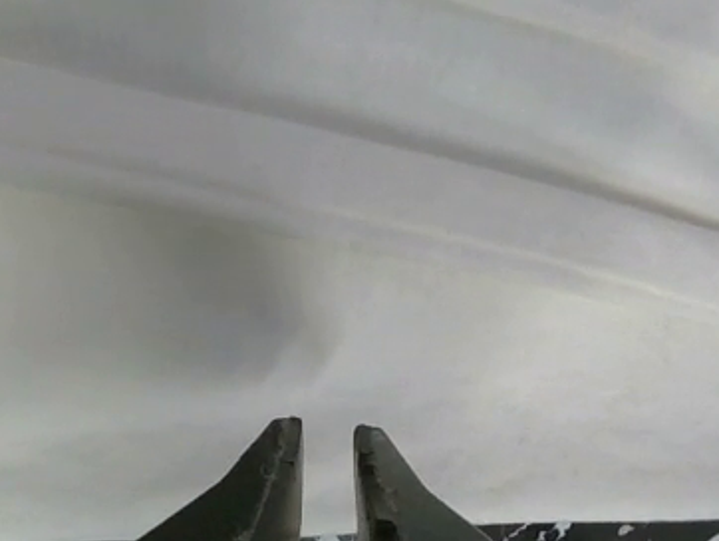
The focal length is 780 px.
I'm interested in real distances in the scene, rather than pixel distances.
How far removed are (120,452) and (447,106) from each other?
0.307 ft

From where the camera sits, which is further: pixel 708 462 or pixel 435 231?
pixel 708 462

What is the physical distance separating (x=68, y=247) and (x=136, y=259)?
0.011 metres

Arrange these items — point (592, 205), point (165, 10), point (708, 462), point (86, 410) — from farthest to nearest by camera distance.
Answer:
point (708, 462), point (592, 205), point (86, 410), point (165, 10)

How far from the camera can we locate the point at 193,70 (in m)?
0.125

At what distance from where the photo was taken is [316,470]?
0.585 ft

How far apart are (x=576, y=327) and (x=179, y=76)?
0.113 metres

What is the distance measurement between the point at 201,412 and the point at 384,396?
0.140ft

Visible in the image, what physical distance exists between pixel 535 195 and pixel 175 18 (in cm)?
8.1

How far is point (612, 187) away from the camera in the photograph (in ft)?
0.565

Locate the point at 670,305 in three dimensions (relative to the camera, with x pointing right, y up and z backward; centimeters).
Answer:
(7.7, -0.9, -19.4)

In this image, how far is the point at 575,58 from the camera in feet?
0.500

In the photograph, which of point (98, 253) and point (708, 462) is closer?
point (98, 253)

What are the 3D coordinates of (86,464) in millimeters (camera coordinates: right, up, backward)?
(-55, -39, -152)

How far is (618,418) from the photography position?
0.210 metres

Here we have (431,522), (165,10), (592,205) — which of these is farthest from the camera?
(592,205)

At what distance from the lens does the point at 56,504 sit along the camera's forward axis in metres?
0.154

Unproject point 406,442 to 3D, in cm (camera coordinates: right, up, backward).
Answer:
(1.1, -4.2, -18.6)

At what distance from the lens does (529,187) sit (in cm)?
16.3

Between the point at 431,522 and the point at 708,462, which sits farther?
the point at 708,462

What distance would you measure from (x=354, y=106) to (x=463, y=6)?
0.99 inches

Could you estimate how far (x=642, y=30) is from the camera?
0.155 meters

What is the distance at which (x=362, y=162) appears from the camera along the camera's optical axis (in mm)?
146
